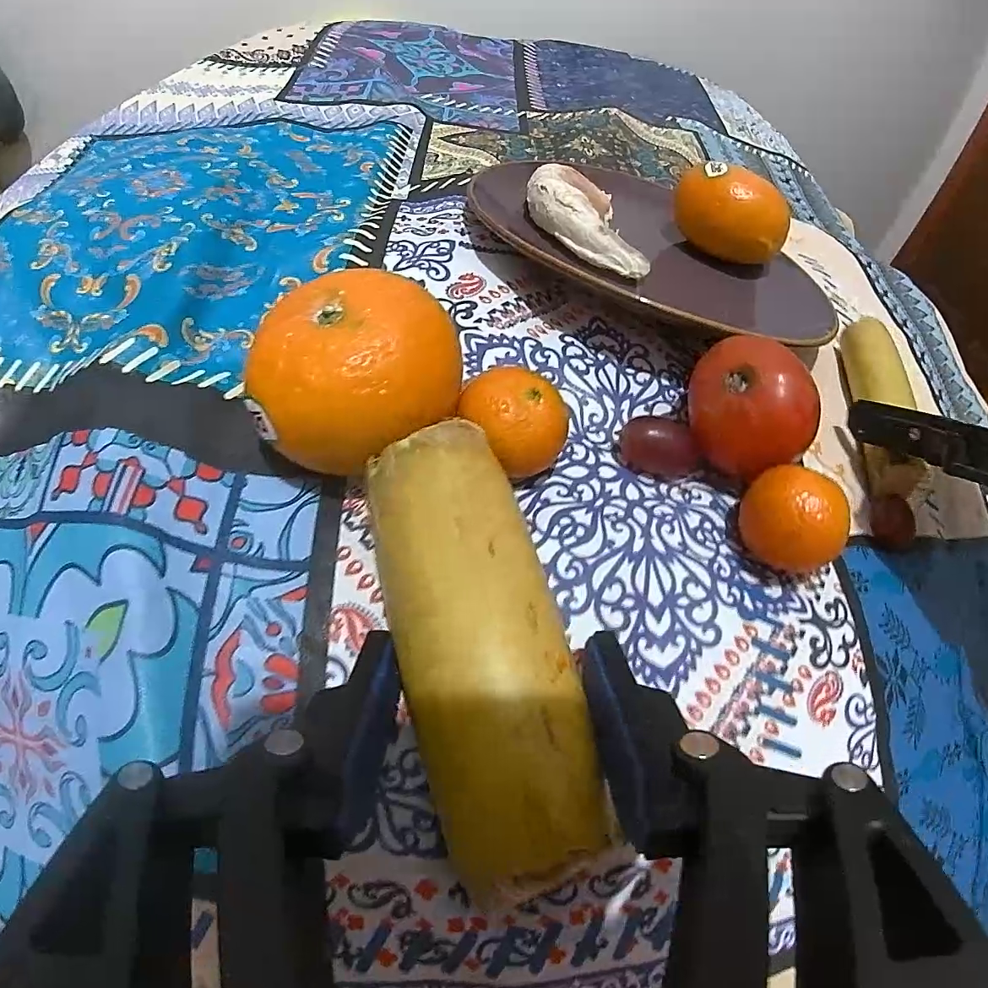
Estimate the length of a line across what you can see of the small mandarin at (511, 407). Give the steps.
Actual size ≈ 3.3 cm
Opposite edges: (483, 372), (555, 461)
Size in pixels = √((555 − 483)² + (461 − 372)²) = 114 px
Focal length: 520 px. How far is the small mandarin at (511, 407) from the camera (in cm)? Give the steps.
Distance = focal length × actual size ÷ size in pixels = 520 × 3.3 ÷ 114 = 15.1 cm
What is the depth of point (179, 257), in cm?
16.5
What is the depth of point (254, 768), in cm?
6.8
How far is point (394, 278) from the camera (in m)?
0.134
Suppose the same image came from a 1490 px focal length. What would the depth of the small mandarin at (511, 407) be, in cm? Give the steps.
Distance = focal length × actual size ÷ size in pixels = 1490 × 3.3 ÷ 114 = 43.1 cm
